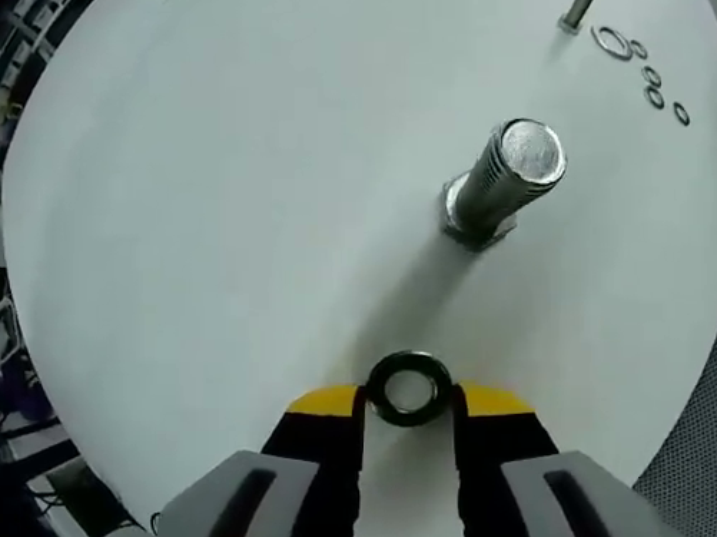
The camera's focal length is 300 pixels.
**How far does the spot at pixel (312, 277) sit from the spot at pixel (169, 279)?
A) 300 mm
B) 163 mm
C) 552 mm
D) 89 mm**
D)

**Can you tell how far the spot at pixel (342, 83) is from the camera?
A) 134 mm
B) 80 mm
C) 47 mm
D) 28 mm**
A)

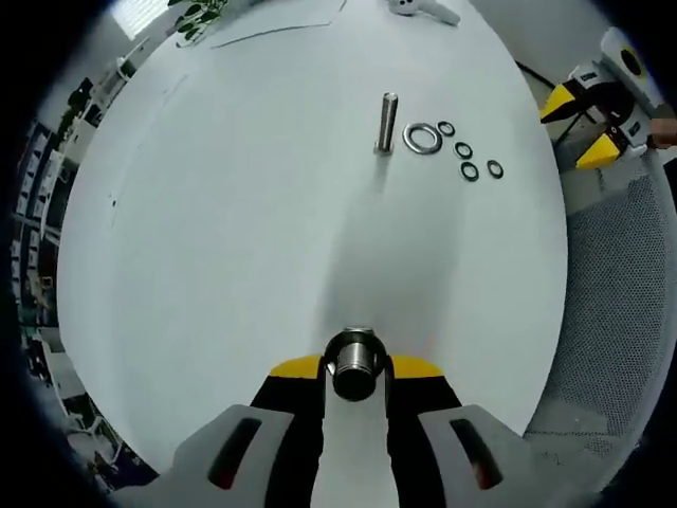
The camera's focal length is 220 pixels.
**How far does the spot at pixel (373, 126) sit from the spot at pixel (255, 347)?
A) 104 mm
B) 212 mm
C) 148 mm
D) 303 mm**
B)

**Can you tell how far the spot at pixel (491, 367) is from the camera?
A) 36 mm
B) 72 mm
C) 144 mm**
C)

